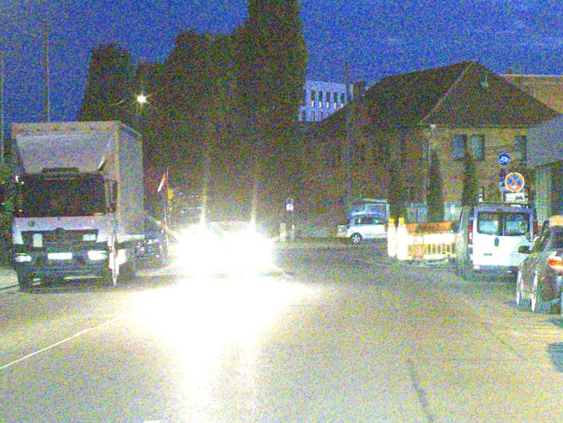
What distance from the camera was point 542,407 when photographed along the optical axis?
16.5 metres

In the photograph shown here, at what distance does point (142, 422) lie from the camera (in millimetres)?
15110

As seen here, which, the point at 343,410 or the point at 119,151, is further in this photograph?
the point at 119,151

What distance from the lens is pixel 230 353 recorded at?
2252cm

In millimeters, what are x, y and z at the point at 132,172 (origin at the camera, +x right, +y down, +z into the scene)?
(-3553, -930, 49699)

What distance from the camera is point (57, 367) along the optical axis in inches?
818

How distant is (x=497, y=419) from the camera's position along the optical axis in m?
15.6

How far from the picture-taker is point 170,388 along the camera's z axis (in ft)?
59.4

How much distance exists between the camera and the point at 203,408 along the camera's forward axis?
16196 millimetres

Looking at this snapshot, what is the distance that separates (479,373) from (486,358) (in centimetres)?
219

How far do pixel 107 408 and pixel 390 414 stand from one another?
2232 millimetres

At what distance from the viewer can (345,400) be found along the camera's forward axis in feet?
55.8

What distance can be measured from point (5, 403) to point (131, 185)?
107ft

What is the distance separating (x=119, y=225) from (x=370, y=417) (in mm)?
32750

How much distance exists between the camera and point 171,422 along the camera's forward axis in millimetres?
15148

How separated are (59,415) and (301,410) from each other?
1.89 m

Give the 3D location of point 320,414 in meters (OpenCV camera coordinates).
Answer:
(0.29, 1.54, 15.82)

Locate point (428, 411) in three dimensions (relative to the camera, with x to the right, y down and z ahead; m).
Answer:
(1.15, 1.56, 16.18)

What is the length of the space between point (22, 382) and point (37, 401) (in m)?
1.94
